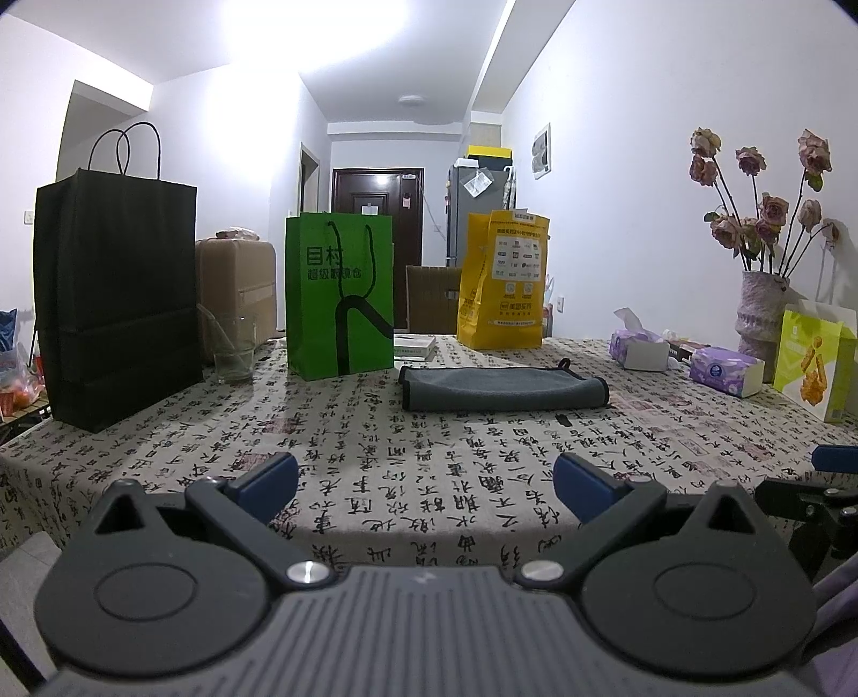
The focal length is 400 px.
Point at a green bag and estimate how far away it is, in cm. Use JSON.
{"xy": [338, 255], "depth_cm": 62.1}
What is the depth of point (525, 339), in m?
0.905
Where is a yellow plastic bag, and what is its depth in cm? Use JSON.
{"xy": [502, 289], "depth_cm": 84.1}
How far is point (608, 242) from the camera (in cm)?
165.0
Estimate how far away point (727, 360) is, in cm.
58.4
